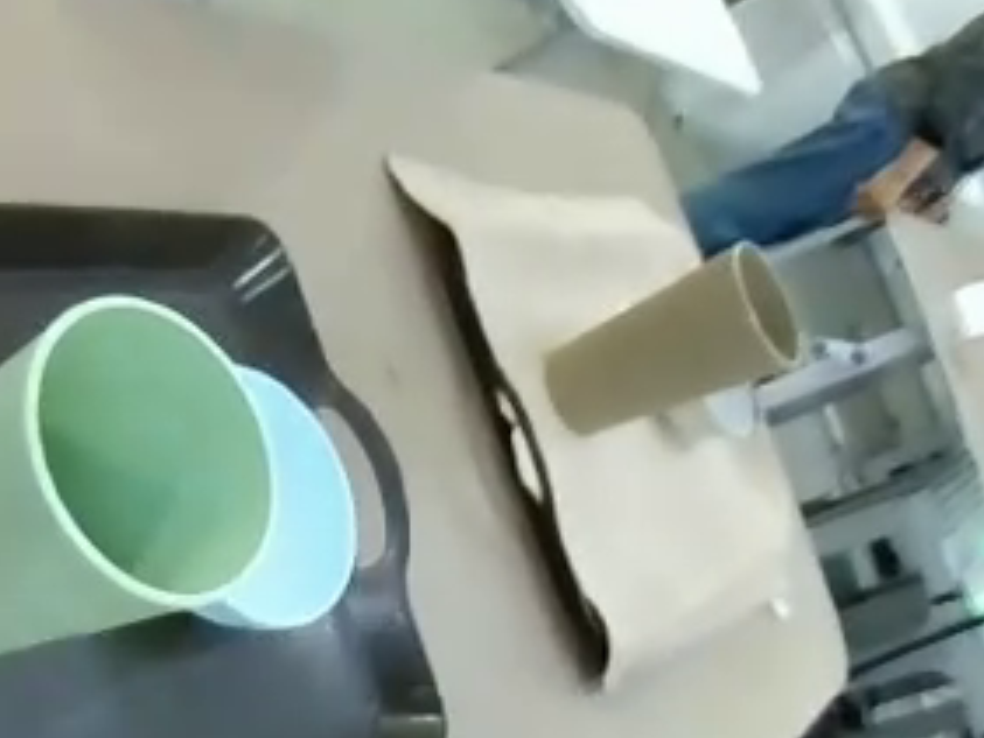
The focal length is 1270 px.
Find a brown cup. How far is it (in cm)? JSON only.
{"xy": [709, 334], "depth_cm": 77.8}
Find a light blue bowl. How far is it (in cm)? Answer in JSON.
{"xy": [313, 536], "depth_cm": 53.8}
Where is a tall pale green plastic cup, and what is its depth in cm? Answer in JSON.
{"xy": [117, 473], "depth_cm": 39.5}
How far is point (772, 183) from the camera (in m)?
2.726
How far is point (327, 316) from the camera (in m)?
0.701
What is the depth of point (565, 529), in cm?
79.2
